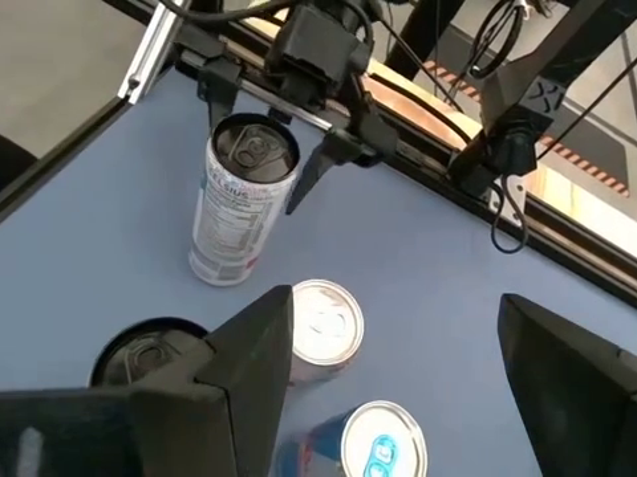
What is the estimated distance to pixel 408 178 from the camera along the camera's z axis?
0.529 metres

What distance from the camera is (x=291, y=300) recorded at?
0.327 ft

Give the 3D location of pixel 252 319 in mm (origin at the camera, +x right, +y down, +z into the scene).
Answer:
(-13, 16, 86)

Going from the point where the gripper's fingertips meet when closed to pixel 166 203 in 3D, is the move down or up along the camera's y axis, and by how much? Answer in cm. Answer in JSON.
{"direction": "up", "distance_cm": 5.1}

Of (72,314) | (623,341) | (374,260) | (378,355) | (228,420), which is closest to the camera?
(228,420)

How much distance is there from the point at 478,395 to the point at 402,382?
84mm

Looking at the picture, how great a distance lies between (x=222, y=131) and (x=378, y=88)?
367 mm

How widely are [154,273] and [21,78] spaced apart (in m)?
1.330

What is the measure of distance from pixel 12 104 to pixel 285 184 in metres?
1.380

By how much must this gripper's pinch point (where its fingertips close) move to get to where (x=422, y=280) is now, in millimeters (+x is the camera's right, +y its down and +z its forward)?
(93, 26, 348)

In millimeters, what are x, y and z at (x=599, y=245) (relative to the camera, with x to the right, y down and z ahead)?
(386, 10, 549)

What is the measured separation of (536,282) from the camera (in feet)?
1.671

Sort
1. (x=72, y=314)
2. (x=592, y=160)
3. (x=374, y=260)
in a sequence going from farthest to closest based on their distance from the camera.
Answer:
(x=592, y=160)
(x=374, y=260)
(x=72, y=314)

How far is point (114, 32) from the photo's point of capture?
158.0cm

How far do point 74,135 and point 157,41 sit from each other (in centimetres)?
12.3

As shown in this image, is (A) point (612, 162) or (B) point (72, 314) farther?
(A) point (612, 162)

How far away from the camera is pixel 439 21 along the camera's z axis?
0.776 meters

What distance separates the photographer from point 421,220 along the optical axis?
1.639ft

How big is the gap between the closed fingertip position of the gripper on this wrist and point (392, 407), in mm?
144

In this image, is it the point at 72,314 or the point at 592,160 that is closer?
the point at 72,314

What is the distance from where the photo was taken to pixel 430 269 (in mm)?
467

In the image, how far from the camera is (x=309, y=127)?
0.509m

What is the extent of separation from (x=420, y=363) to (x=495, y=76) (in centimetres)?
33.5

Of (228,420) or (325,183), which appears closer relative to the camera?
(228,420)

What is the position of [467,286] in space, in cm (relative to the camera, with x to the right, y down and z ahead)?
(17.1, 5.5, 47.1)

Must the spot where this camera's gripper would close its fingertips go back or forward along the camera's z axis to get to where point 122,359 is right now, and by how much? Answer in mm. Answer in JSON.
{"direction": "forward", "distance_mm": 80}

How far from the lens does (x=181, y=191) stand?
16.56 inches
